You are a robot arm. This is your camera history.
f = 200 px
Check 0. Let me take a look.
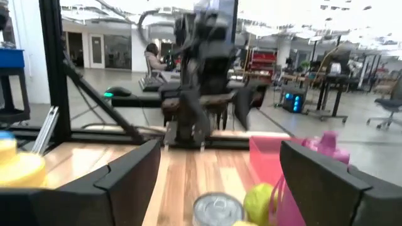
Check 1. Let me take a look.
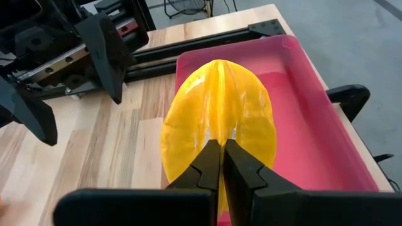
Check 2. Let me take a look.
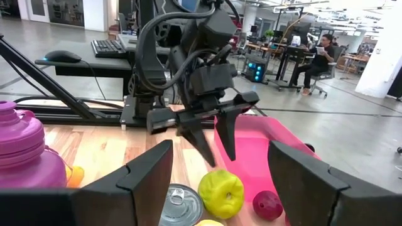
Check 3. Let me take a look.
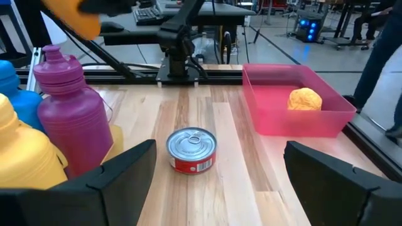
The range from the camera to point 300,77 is 0.6 m.
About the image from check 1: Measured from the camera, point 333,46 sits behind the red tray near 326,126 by 1.3 m.
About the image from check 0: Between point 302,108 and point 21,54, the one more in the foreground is point 21,54.
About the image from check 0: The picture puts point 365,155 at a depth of 2.6 m.
